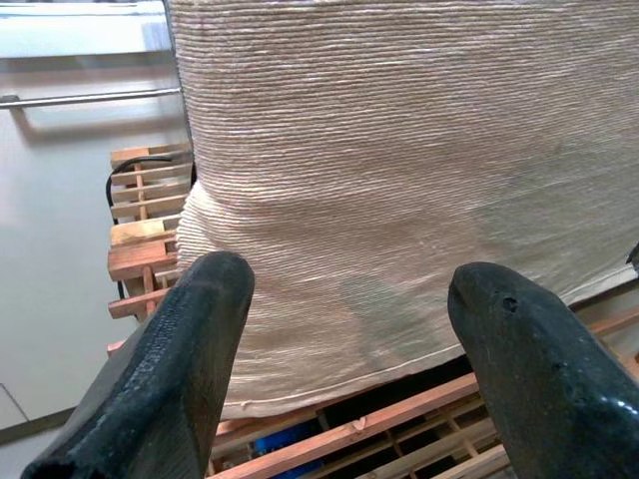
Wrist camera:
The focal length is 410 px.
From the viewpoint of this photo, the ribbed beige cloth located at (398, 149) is 16.2 cm away.
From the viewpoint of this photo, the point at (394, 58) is 14.1 cm away.
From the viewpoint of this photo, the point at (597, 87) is 18.8 cm away.
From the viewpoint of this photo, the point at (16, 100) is 50.0 cm away.
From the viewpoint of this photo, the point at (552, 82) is 17.4 cm away.
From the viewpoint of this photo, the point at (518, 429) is 7.3 cm away.
